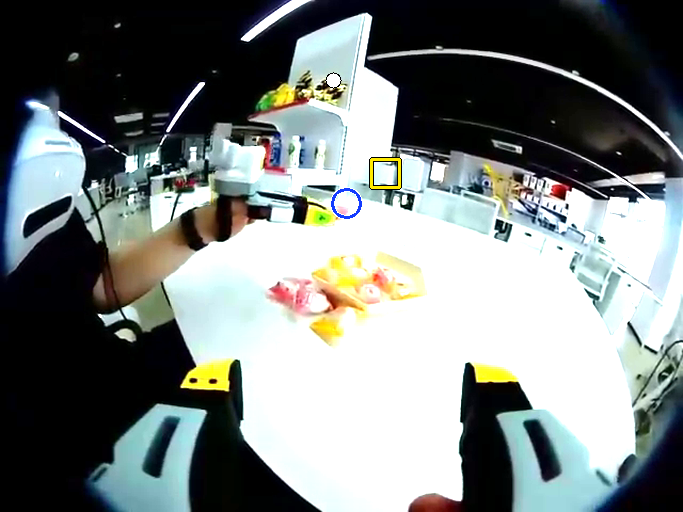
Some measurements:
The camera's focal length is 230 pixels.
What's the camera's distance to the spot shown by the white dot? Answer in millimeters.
926

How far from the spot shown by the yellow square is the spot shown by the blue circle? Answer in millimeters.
1761

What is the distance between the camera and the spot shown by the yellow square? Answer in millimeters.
2720

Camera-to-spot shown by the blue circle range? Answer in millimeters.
1209

